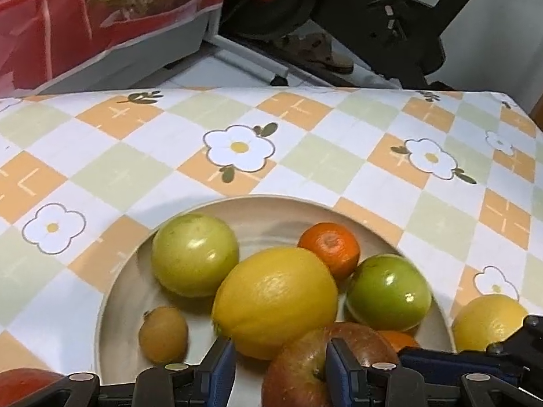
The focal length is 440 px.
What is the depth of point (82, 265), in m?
0.250
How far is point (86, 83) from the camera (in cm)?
88.6
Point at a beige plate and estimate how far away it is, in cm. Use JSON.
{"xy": [262, 221], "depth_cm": 27.7}
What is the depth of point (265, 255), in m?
0.213
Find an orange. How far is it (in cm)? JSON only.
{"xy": [330, 242], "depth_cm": 25.7}
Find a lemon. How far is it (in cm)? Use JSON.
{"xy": [279, 294], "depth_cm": 20.1}
